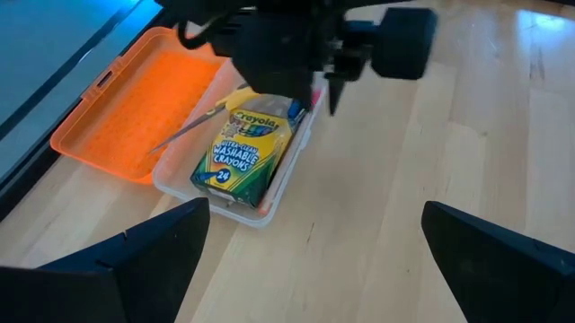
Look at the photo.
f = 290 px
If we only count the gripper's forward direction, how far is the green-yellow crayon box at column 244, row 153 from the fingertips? I'd say 0.191 meters.
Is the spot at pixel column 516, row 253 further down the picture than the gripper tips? Yes.
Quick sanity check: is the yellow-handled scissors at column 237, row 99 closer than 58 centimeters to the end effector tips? yes
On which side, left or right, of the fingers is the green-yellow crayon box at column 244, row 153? From what I can see, left.
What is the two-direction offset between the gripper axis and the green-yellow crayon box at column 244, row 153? It's 0.058 meters to the left and 0.037 meters down in the gripper's frame.
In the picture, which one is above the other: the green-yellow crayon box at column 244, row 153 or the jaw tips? In the picture, the green-yellow crayon box at column 244, row 153 is above the jaw tips.
